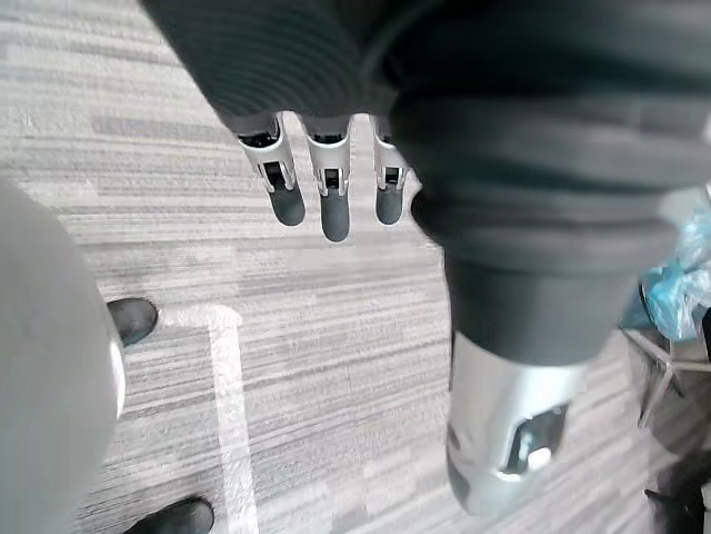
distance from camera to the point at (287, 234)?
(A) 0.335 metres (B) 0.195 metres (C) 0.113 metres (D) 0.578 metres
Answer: D
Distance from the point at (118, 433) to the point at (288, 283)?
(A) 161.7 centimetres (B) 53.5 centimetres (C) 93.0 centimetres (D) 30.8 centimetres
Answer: D
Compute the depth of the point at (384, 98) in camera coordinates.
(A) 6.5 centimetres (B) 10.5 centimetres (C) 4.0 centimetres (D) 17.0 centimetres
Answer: A
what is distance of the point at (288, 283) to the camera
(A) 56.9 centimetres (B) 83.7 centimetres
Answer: A
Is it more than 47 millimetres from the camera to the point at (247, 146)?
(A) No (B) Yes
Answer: B
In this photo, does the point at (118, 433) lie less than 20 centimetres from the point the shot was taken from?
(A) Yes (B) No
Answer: B
